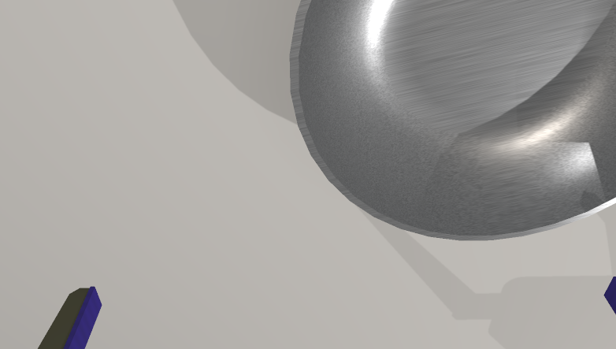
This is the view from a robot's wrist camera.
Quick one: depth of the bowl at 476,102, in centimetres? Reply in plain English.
I'd estimate 20.6cm.
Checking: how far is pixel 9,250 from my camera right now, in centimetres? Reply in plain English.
I'd estimate 26.4cm.
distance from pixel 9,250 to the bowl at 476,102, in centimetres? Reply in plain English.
About 24.5cm.
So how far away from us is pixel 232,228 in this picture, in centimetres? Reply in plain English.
Roughly 25.5cm from the viewpoint.
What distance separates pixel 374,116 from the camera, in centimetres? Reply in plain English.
About 20.4cm.
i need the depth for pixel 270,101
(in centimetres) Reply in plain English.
It's about 21.0cm away.
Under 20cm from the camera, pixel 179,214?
No
